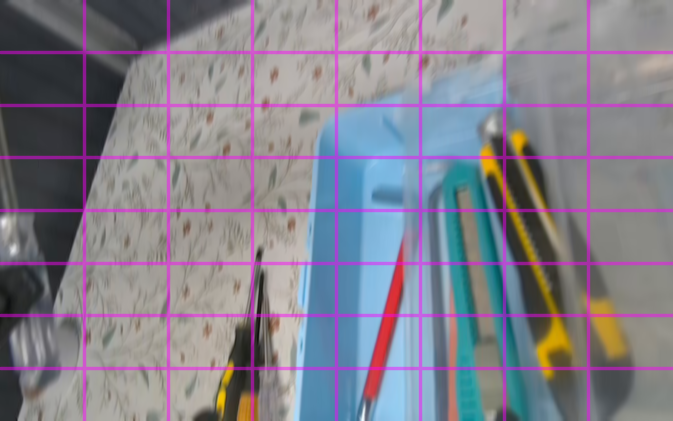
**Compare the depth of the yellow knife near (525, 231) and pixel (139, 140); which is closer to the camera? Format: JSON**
{"value": "yellow knife near (525, 231)"}

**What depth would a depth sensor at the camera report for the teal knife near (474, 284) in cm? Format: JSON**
{"value_cm": 23.2}

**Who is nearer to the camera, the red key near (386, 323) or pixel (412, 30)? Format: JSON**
{"value": "red key near (386, 323)"}

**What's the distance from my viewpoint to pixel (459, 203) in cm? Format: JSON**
{"value_cm": 25.3}

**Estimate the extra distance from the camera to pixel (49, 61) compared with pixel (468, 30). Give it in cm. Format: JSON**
{"value_cm": 35.5}

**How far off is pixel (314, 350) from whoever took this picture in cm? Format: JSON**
{"value_cm": 30.4}

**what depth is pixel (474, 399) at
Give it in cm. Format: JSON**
{"value_cm": 20.8}

